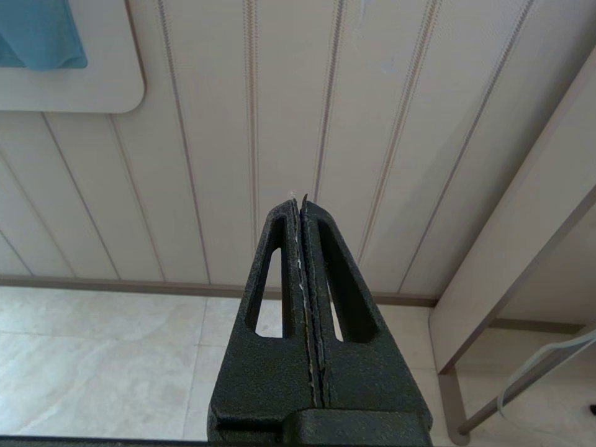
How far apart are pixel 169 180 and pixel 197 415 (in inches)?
22.68

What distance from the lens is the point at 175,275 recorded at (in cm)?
114.3

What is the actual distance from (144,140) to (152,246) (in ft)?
1.16

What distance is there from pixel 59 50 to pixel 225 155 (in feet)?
1.11

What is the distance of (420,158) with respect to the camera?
2.752ft

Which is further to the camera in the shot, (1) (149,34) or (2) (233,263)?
(2) (233,263)

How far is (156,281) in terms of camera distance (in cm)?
116.5

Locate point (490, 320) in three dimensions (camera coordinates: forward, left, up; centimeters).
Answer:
(88.6, -40.5, -20.4)

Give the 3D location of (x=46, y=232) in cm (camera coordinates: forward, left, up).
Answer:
(98.4, 64.7, -2.3)

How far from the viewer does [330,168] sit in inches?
33.54

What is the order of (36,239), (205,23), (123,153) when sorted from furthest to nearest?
1. (36,239)
2. (123,153)
3. (205,23)

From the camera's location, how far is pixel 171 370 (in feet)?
3.40

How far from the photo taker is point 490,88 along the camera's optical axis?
724 mm

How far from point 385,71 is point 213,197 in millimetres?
445

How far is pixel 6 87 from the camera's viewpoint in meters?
0.66

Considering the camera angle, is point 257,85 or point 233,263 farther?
point 233,263

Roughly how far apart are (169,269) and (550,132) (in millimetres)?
932

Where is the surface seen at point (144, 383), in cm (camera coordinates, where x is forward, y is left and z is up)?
(100.9, 39.9, -41.5)

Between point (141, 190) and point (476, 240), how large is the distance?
773mm

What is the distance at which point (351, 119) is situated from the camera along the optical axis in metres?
0.76

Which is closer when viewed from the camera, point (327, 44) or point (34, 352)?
point (327, 44)

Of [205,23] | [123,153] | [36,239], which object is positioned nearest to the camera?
[205,23]

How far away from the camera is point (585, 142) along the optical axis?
2.099ft
